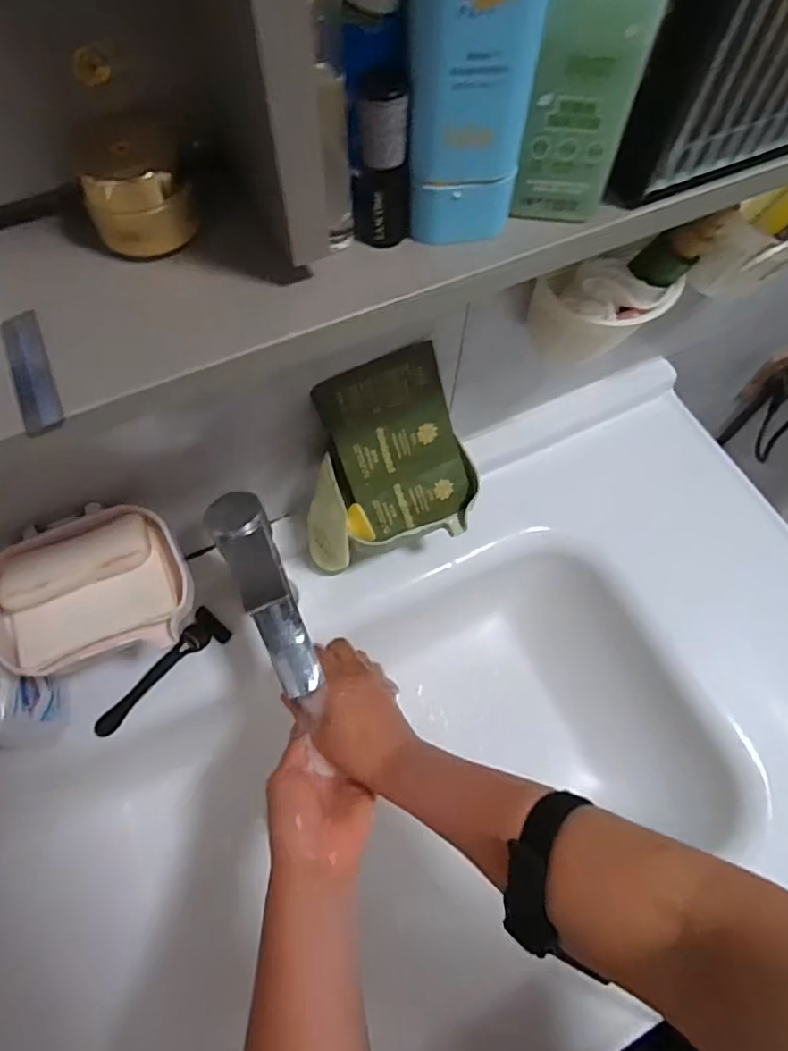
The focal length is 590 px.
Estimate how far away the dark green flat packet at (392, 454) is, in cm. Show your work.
Opposite edges: (368, 361), (421, 529)
True size across the line of sight ≈ 14.4 cm
Size in the image = sqrt((421 - 368)^2 + (529 - 361)^2) = 176 px
Depth = focal length * true size / size in the image = 590 * 14.4 / 176 = 48.3 cm
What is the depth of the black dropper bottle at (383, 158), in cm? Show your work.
Opposite edges: (380, 68), (379, 248)
True size across the line of sight ≈ 6.9 cm
Size in the image = sqrt((380 - 379)^2 + (248 - 68)^2) = 180 px
Depth = focal length * true size / size in the image = 590 * 6.9 / 180 = 22.6 cm
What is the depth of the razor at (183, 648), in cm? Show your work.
Opposite edges: (100, 738), (219, 619)
True size across the line of sight ≈ 15.3 cm
Size in the image = sqrt((219 - 100)^2 + (738 - 619)^2) = 168 px
Depth = focal length * true size / size in the image = 590 * 15.3 / 168 = 53.7 cm
